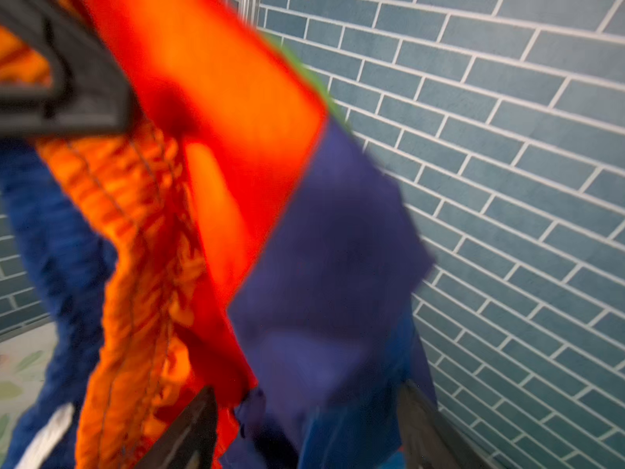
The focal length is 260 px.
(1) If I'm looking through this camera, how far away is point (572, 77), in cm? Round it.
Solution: 38 cm
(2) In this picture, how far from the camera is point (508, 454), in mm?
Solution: 565 mm
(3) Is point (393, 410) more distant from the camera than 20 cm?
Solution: no
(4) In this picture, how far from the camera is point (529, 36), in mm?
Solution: 396 mm
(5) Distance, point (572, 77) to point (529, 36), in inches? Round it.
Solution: 3 in
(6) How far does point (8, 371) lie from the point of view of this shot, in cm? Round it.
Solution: 45 cm
